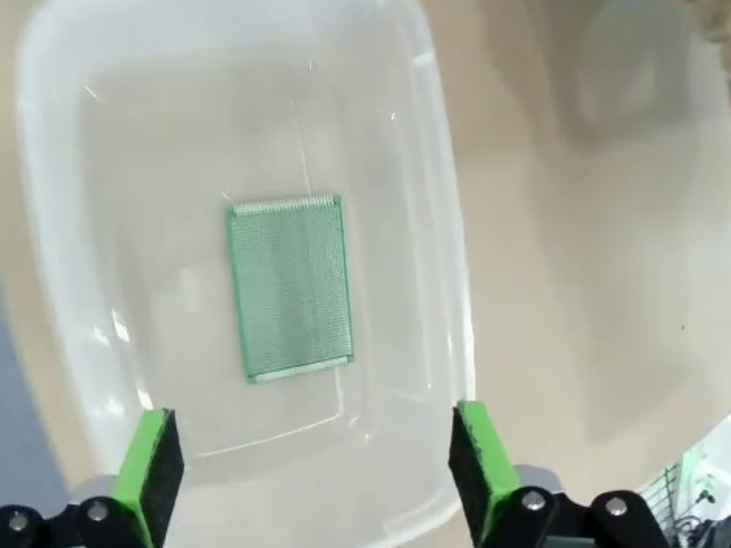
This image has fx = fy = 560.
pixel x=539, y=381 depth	48.4 centimeters
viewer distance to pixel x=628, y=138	49.5 centimeters
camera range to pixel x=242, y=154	34.3 centimeters
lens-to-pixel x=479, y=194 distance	42.6 centimeters
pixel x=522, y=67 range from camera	42.7 centimeters
